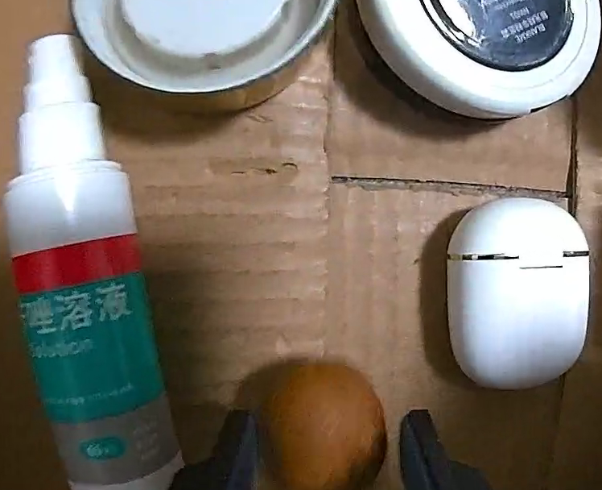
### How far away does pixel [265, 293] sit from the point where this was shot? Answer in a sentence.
The distance between the lens and pixel [265, 293] is 13.0cm.

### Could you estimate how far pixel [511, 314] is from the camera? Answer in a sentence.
The camera sees pixel [511, 314] at a depth of 11.7cm.

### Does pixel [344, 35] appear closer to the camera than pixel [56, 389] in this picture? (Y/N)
N

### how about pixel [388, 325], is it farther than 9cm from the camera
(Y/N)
Y

